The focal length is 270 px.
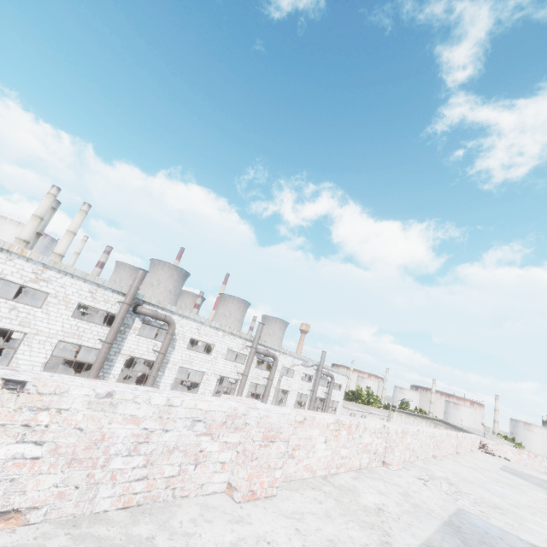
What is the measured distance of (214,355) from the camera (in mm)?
26000

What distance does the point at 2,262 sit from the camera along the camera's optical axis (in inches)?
607

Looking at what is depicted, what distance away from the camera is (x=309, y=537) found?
8.02 feet

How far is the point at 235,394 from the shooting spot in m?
27.9

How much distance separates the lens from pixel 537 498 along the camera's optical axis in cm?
753

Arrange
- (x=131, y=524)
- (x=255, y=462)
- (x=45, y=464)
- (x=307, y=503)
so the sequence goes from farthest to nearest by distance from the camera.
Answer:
1. (x=307, y=503)
2. (x=255, y=462)
3. (x=131, y=524)
4. (x=45, y=464)

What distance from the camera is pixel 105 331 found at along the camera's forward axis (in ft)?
63.1

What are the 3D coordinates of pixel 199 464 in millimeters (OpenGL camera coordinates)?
(-683, -1765, -2527)

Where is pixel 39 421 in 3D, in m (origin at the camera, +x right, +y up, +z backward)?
(-1.45, -0.92, -1.69)

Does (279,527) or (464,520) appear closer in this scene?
(279,527)

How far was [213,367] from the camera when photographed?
2586 centimetres

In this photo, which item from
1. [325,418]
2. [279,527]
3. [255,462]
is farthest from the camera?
[325,418]

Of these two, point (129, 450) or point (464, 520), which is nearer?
point (129, 450)

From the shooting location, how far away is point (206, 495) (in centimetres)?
258

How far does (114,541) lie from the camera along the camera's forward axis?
5.72ft

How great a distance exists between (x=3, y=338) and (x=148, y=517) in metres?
38.3

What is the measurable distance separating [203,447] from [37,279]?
19561 millimetres

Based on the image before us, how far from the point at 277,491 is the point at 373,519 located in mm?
1234

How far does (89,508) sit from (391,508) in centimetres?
370

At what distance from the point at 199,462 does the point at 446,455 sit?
11866mm

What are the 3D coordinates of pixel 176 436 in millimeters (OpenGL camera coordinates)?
(-836, -1403, -2357)

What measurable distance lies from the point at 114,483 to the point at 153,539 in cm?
47

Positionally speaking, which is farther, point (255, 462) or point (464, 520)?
point (464, 520)
